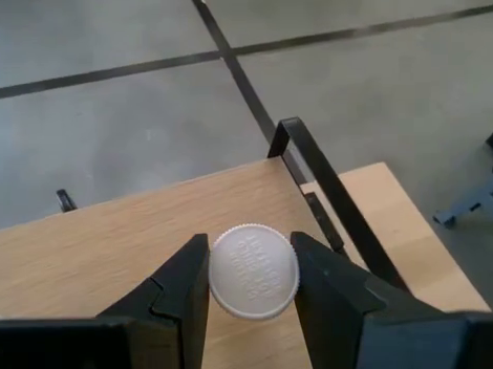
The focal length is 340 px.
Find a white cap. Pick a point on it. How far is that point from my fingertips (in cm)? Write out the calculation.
Where the fingertips would meet: at (252, 247), depth: about 10.9 cm
White cap: at (253, 266), depth: about 9.4 cm
Forward = object depth - fingertip depth = 9.4 - 10.9 = -1.5 cm
Right of the fingertips: about -0.1 cm
Down from the fingertips: about 0.3 cm
Total distance = sqrt(forward^2 + right^2 + down^2) = sqrt((-1.5)^2 + (-0.1)^2 + 0.3^2) = 1.5 cm
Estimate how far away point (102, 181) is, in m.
1.357
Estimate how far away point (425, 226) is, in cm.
35.8
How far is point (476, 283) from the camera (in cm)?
120.4
